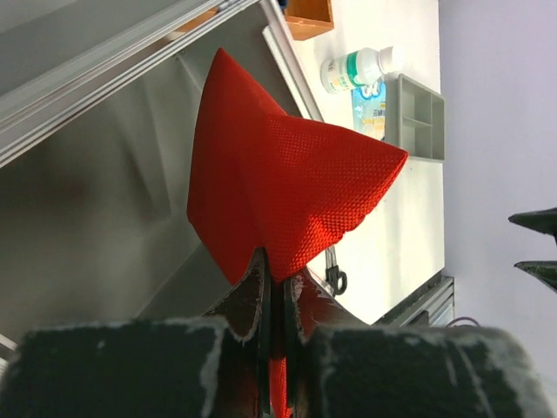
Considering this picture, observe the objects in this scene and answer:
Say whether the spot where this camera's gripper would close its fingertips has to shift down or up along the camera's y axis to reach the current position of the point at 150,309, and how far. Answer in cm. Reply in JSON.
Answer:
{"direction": "down", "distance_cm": 6.4}

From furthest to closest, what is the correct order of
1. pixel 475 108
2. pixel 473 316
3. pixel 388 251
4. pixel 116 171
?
pixel 473 316 > pixel 475 108 > pixel 388 251 > pixel 116 171

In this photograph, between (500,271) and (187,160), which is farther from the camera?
(500,271)

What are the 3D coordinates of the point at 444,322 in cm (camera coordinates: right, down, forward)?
(40.9, 29.1, 86.1)

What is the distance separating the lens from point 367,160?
106 millimetres

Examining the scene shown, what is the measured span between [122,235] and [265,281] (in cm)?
20.6

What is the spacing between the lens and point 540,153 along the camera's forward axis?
75.1 centimetres

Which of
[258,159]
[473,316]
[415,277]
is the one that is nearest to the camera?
[258,159]

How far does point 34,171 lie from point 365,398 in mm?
262

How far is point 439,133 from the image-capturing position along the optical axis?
741mm

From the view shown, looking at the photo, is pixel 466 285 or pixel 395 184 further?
pixel 466 285

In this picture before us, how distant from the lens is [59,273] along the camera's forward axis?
0.235 meters

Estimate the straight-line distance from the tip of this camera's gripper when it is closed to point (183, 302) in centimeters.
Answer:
14.7

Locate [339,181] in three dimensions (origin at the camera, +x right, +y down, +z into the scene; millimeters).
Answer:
(17, -8, 106)

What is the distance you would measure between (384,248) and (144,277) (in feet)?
1.445

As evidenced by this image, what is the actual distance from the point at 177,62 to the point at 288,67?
112 mm

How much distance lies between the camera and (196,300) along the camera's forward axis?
0.257 m

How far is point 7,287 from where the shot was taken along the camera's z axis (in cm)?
21.4

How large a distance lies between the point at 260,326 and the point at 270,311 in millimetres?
15

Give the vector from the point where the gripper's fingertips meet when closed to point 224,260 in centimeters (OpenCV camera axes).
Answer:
(-2.4, 0.5, 0.5)

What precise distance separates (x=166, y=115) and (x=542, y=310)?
0.924 metres

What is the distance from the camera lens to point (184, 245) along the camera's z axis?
30.9cm

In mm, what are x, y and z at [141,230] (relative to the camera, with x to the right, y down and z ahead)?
(-117, 18, 278)

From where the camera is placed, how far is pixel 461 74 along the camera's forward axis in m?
0.829

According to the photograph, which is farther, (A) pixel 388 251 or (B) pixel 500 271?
(B) pixel 500 271

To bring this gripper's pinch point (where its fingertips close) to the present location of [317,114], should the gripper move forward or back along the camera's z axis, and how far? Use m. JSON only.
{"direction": "forward", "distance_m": 0.115}

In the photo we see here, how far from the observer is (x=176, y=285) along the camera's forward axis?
0.288m
